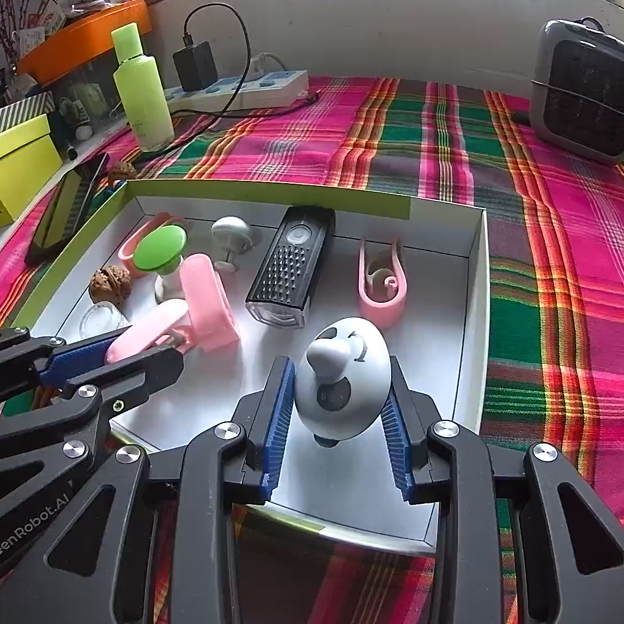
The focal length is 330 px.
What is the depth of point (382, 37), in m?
0.402
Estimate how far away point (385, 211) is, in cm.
17.0
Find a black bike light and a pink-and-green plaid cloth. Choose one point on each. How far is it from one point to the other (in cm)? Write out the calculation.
Black bike light: at (288, 266), depth ~ 15.1 cm
Pink-and-green plaid cloth: at (605, 256), depth ~ 16.6 cm
Offset across the image ~ 20.1 cm
Depth offset = 16.6 - 15.1 = 1.5 cm
Straight-line distance = sqrt(offset across the image**2 + depth offset**2) = sqrt(20.1**2 + 1.5**2) = 20.2 cm
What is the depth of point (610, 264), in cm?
16.1
